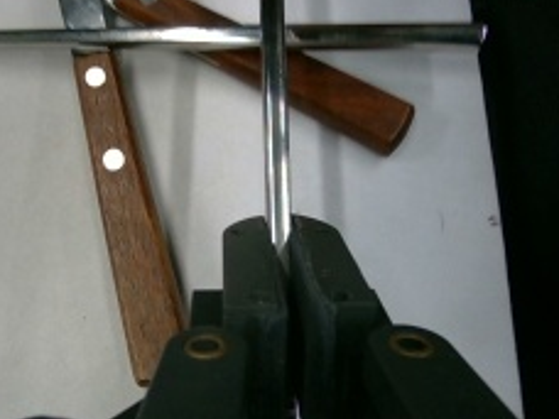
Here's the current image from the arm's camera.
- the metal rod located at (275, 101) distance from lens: 11.3 centimeters
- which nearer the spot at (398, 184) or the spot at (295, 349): The spot at (295, 349)
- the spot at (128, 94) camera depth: 16.4 centimeters
